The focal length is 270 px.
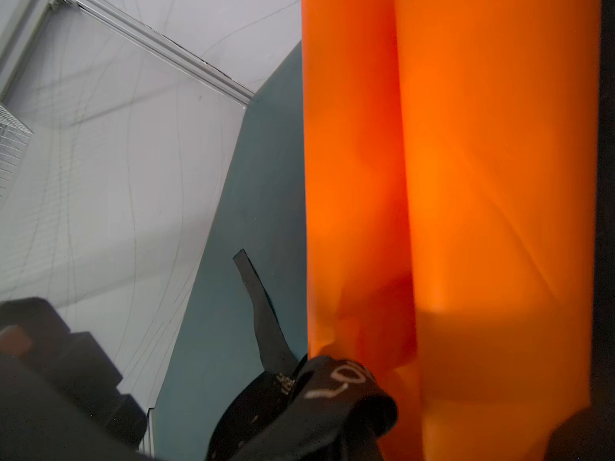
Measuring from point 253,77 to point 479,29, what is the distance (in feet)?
2.191

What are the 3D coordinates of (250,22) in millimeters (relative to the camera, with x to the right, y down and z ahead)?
(-104, -363, 503)

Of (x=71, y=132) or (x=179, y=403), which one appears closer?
(x=179, y=403)

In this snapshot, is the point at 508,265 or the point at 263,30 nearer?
the point at 508,265

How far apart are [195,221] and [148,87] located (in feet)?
0.968

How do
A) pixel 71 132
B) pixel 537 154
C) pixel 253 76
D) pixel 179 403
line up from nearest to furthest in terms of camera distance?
pixel 537 154 → pixel 179 403 → pixel 71 132 → pixel 253 76

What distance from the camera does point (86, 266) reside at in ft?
1.891

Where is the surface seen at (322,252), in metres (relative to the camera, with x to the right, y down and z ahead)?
(0.007, 0.009, 0.114)

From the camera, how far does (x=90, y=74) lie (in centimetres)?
57.5

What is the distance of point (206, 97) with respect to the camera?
68.1 centimetres

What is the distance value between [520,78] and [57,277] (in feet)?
2.407

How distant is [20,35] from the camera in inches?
20.14

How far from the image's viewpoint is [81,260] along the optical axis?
57.2 cm

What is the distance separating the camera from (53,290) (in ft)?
1.819

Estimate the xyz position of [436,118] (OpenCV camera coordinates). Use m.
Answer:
(0.043, -0.035, 0.084)

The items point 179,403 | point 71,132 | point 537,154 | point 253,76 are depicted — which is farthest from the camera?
point 253,76

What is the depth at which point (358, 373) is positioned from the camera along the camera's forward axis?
8.1cm

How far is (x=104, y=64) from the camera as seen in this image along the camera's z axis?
585 millimetres

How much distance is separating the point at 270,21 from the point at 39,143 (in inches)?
18.79

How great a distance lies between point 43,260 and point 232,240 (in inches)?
14.51

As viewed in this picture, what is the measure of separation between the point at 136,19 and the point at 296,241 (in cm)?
62.1

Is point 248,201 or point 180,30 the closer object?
point 248,201

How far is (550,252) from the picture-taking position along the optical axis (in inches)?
2.93
